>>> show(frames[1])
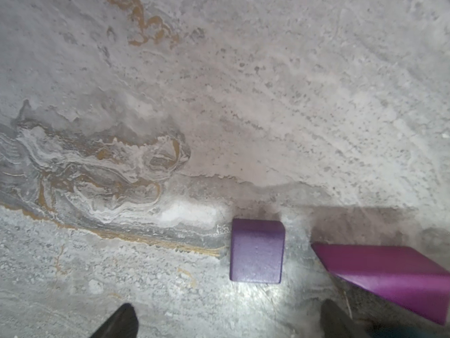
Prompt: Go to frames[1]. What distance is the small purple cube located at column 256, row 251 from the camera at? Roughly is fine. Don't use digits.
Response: Twelve centimetres.

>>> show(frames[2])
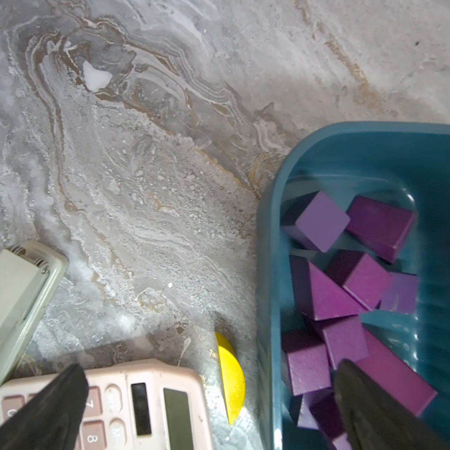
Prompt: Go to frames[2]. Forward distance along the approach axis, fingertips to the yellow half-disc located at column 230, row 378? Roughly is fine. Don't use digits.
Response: Five centimetres.

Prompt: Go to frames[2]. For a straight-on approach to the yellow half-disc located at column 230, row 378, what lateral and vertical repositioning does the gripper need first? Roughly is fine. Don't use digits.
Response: One centimetre to the right and seven centimetres down.

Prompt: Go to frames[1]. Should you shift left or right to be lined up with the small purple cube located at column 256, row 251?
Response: Right.

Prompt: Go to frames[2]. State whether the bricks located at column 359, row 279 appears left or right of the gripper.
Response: Right.

